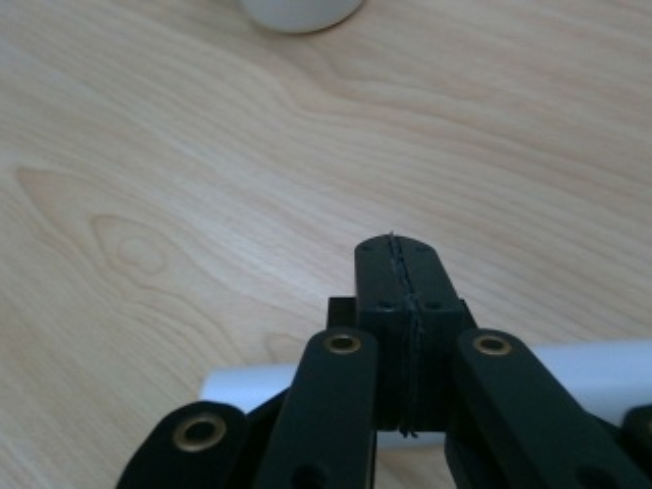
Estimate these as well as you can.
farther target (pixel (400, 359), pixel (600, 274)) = pixel (600, 274)
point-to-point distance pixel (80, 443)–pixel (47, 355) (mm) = 37
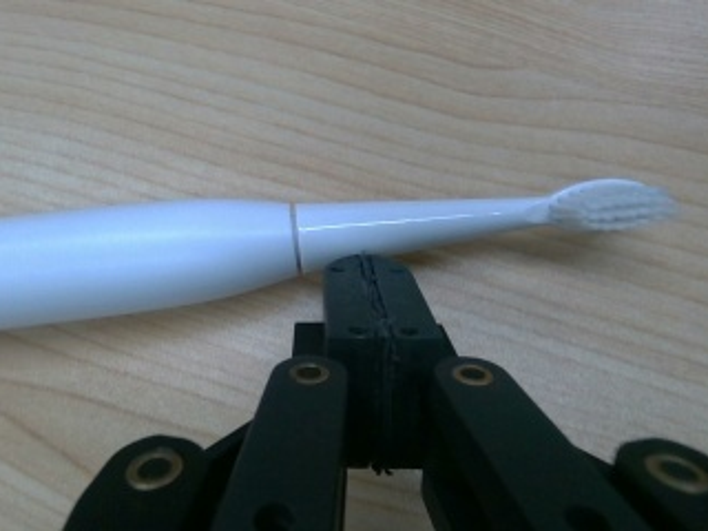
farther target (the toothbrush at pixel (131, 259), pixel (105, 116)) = pixel (105, 116)
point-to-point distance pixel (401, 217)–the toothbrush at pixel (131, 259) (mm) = 58
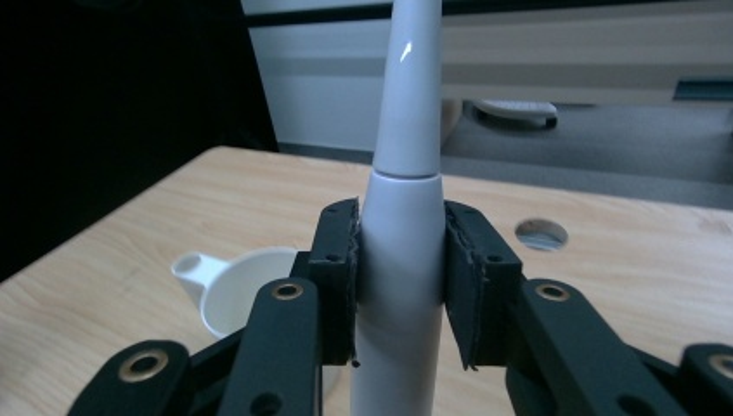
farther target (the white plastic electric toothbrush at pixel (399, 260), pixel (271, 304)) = white plastic electric toothbrush at pixel (399, 260)
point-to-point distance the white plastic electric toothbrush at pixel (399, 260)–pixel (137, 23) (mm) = 1349
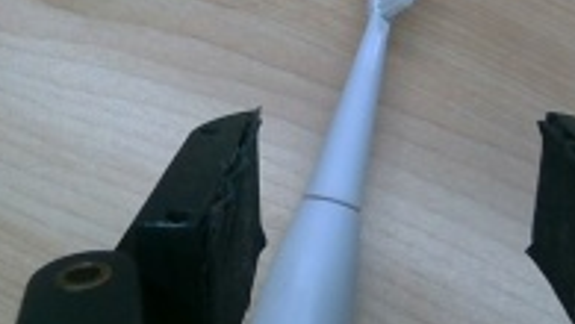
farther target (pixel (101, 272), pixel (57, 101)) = pixel (57, 101)
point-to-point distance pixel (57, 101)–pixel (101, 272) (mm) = 135
